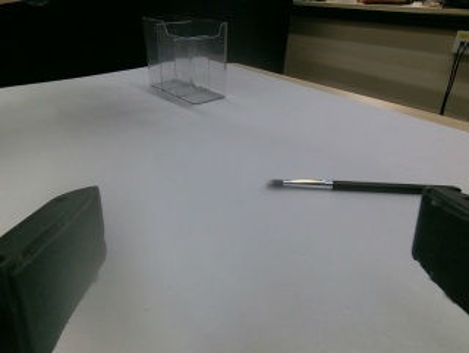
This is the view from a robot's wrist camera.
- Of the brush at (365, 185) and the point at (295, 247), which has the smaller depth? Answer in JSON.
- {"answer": "point at (295, 247)"}
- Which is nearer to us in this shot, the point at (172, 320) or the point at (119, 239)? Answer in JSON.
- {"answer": "point at (172, 320)"}
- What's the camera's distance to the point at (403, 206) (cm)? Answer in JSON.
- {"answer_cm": 24.4}
